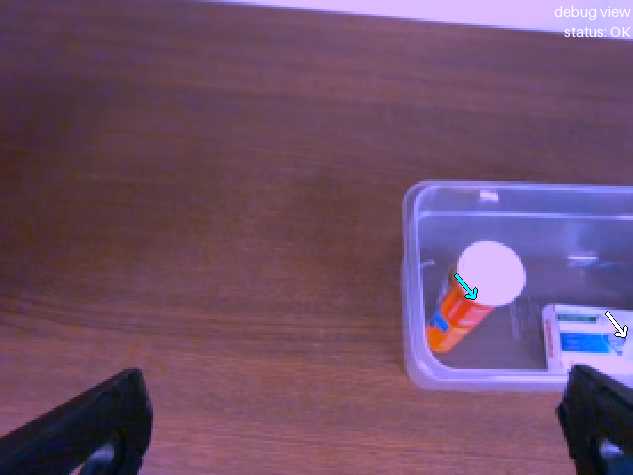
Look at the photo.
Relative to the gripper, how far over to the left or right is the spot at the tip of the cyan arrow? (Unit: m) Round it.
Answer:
0.06m to the right.
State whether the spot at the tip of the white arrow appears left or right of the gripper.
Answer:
Right.
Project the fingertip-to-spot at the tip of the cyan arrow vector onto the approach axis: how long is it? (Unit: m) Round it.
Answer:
Around 0.11m.
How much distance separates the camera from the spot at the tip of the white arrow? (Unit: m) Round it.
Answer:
Around 0.33m.
